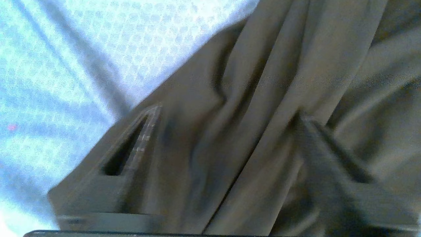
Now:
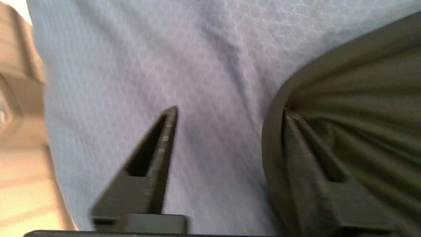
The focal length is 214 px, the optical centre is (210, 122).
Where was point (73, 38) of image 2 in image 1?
out of view
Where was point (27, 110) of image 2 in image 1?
out of view
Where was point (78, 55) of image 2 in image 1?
out of view
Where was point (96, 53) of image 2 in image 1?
out of view
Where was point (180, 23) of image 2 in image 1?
out of view
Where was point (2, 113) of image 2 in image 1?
out of view
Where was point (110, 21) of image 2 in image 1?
out of view
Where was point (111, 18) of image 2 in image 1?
out of view
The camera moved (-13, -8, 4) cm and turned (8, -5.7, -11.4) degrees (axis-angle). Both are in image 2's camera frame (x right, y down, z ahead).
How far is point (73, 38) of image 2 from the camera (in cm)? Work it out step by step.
Match in image 1: out of view, so can't triangulate
Estimated depth ≈ 17.6 cm
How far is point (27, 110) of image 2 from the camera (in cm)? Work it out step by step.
Match in image 1: out of view, so can't triangulate
Estimated depth ≈ 74.9 cm
